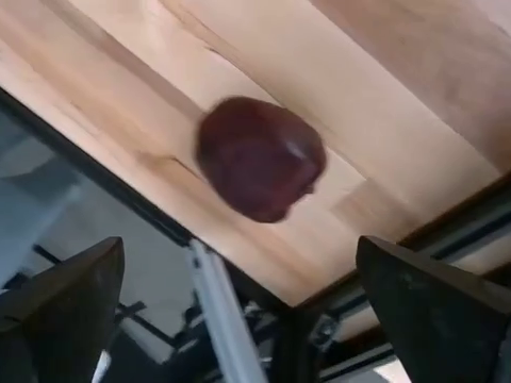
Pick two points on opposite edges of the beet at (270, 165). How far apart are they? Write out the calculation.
Actual size ~ 8.1 cm
Opposite edges: (214, 109), (302, 197)
Apparent size = sqrt((302 - 214)**2 + (197 - 109)**2) = 124 px
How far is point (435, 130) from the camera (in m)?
0.198
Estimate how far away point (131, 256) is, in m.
0.336
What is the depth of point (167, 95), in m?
0.236
